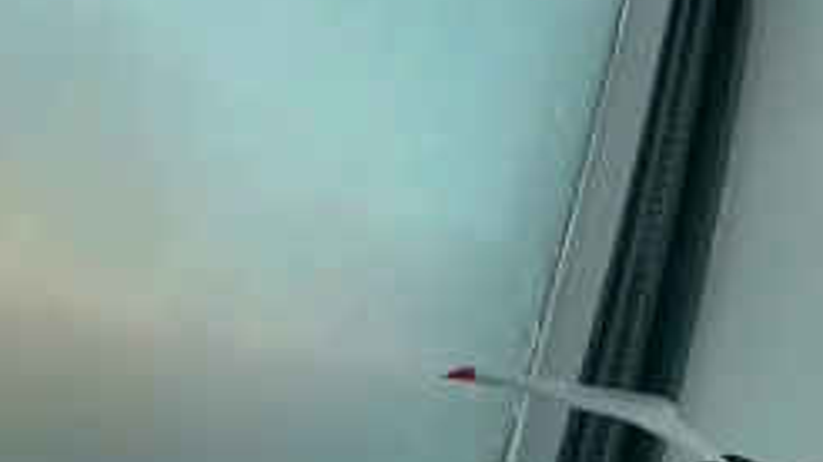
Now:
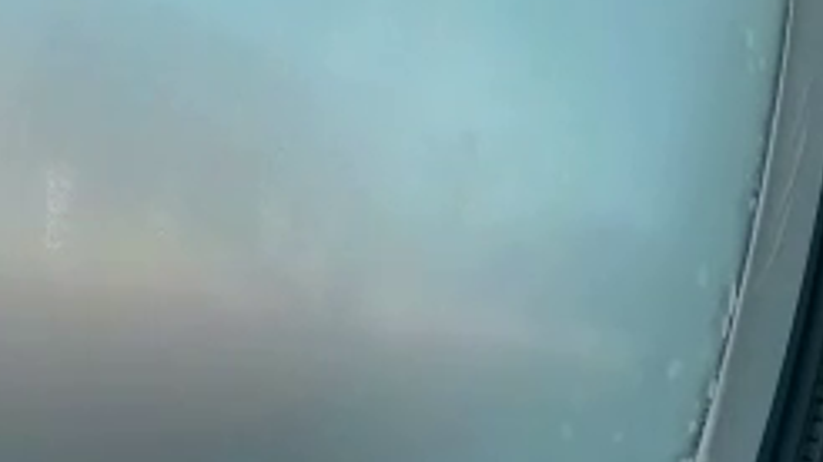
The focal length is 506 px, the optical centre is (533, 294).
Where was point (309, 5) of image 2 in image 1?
[156, 117]
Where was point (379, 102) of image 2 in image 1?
[208, 188]
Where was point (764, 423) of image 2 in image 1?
[560, 439]
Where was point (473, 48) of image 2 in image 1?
[287, 142]
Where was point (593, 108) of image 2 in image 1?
[393, 182]
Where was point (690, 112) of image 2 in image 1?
[491, 178]
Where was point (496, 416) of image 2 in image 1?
[304, 428]
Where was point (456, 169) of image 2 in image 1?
[269, 236]
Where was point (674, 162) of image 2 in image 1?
[472, 221]
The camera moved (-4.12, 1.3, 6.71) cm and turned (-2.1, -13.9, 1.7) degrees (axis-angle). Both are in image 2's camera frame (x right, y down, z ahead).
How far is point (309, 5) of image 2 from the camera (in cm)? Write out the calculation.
Match in image 1: (156, 117)
Lens distortion: too large to triangulate
Estimated depth ≈ 13.4 cm
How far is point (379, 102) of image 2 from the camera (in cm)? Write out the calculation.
Match in image 1: (208, 188)
Lens distortion: too large to triangulate
Estimated depth ≈ 15.8 cm
